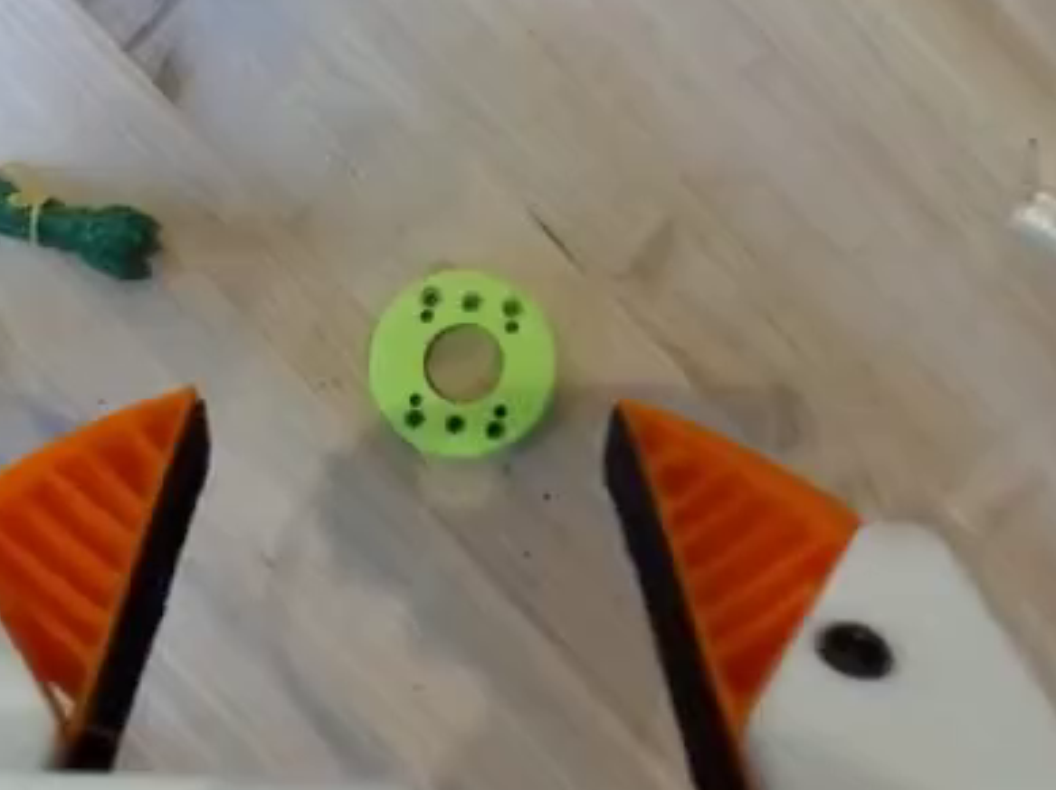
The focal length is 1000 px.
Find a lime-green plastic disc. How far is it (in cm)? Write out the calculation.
Position in the image: (465, 362)
Endpoints: (462, 270), (462, 457)
Apparent span = 457 - 270 = 187 px
True span: about 8.9 cm
Depth = focal length * true span / apparent span = 1000 * 8.9 / 187 = 47.6 cm
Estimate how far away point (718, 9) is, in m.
0.49
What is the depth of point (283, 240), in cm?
49.7
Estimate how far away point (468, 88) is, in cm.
49.3
